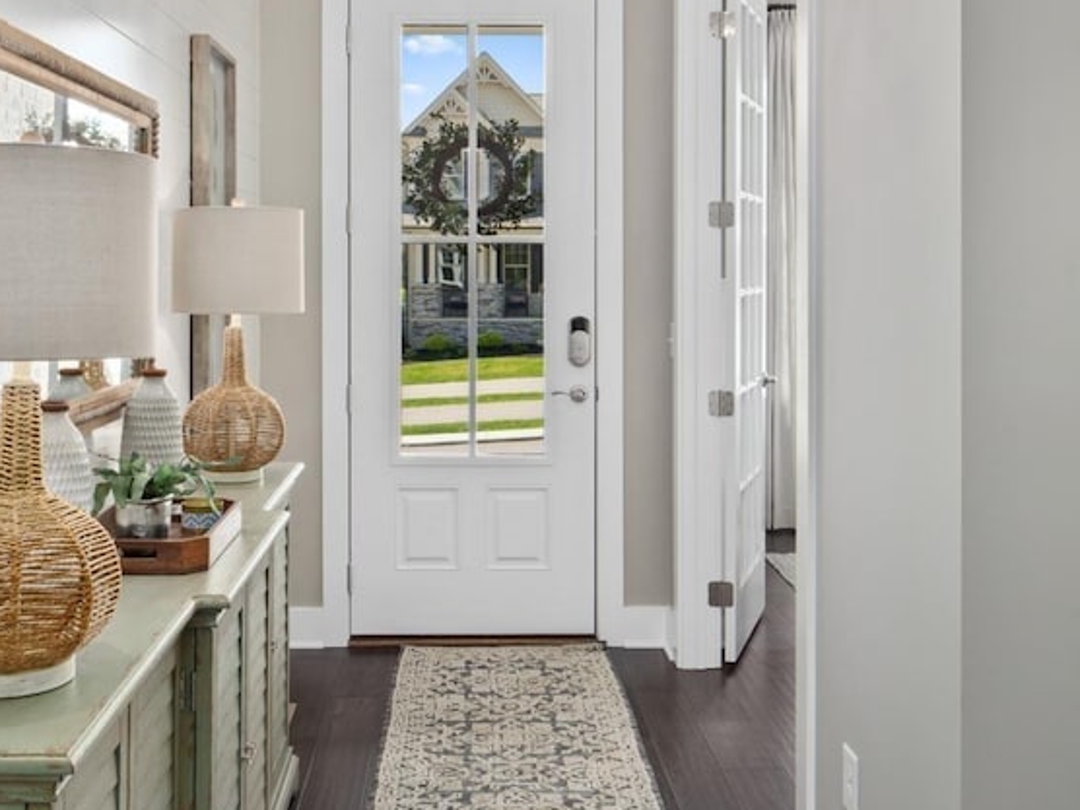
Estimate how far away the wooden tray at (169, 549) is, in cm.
190.2
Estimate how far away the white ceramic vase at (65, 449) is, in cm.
174.1
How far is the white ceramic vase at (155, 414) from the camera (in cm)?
222.1
